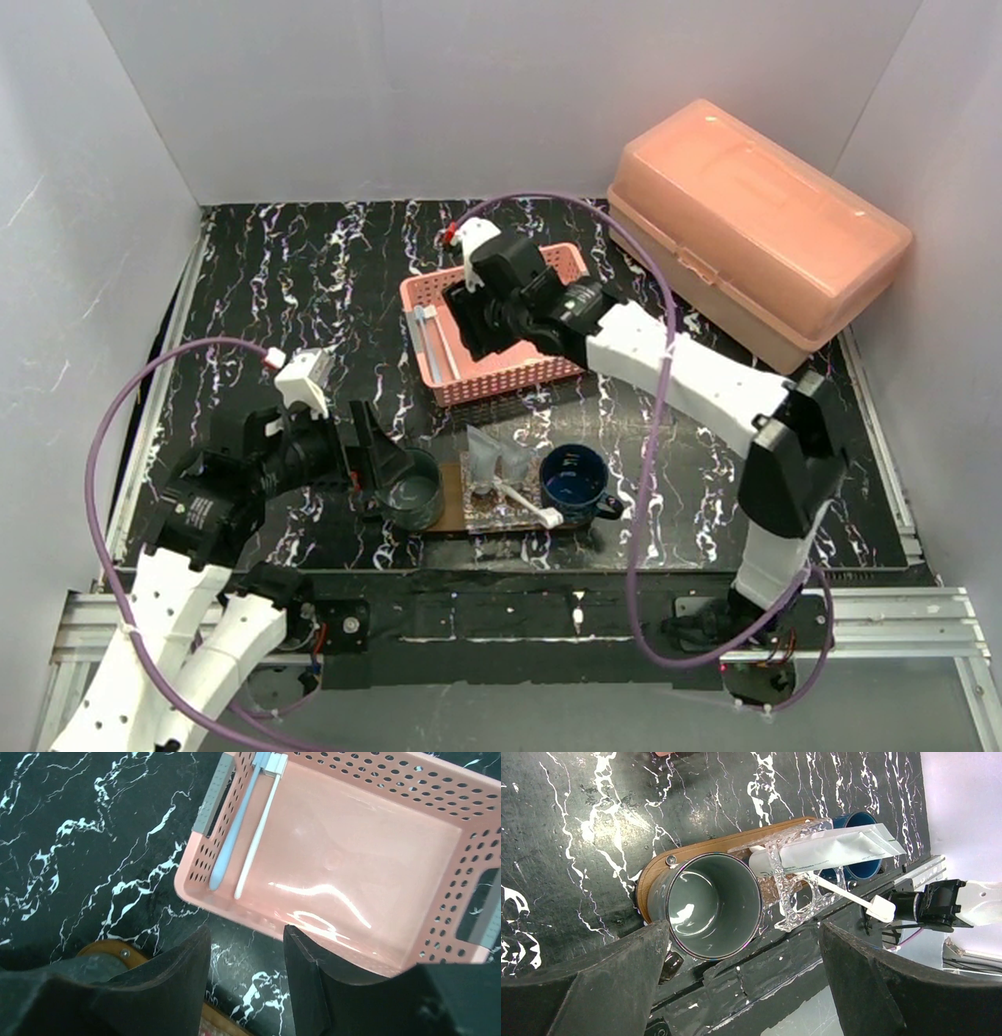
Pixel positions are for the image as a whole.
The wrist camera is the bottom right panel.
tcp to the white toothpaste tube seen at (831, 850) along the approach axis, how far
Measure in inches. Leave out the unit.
3.2

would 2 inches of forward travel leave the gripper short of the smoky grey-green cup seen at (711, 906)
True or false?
True.

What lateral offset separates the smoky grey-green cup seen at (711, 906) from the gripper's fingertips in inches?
left 1.5

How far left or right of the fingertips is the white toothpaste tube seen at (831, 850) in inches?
right 2.8

